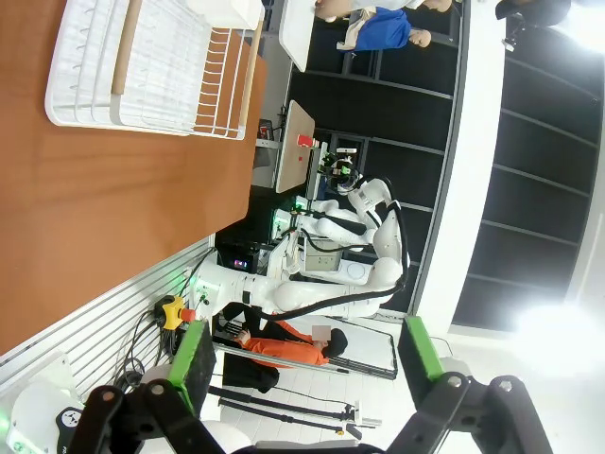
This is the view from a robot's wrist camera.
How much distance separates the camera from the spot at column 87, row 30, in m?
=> Estimated at 0.336 m.
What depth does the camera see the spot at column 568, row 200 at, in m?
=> It's 3.863 m away.
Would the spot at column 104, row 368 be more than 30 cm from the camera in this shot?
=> yes
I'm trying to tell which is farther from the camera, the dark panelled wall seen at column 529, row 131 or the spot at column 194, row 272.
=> It's the dark panelled wall seen at column 529, row 131.
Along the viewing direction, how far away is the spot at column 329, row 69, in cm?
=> Estimated at 463.8 cm.
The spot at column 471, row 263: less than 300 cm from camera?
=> no
